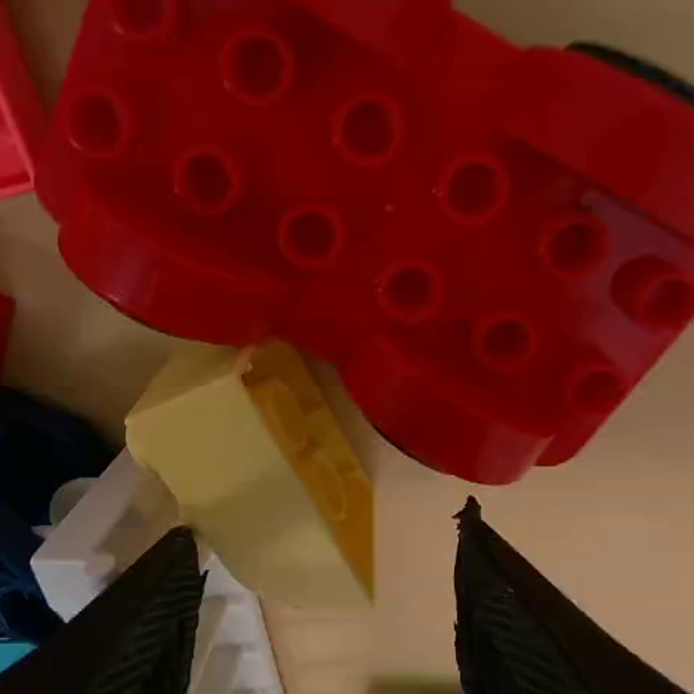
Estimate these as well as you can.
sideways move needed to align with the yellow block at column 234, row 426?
1.4 cm left
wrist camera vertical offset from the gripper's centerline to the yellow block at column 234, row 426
2.4 cm up
